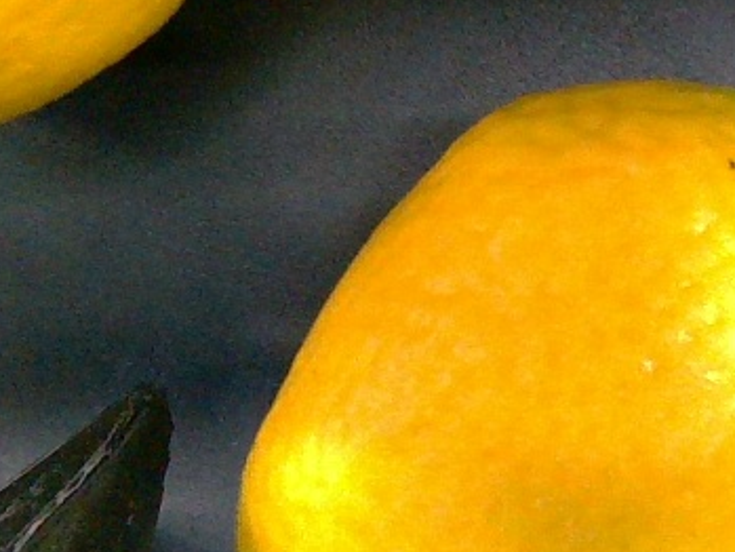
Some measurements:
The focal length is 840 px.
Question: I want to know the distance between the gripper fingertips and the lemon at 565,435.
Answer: Looks like 3.2 cm.

